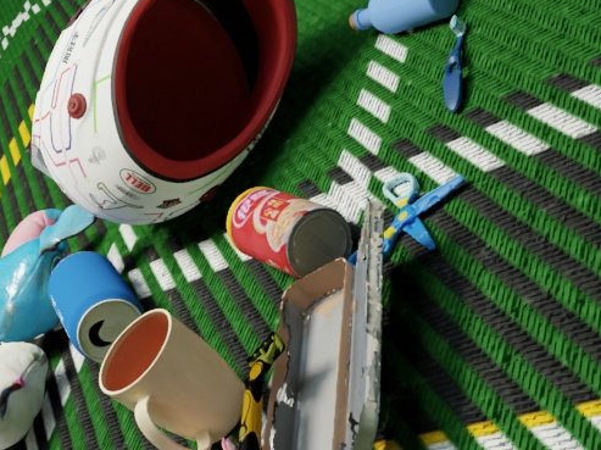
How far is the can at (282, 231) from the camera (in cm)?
99.3
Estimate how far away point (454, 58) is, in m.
1.010
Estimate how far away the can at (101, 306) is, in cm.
117.3
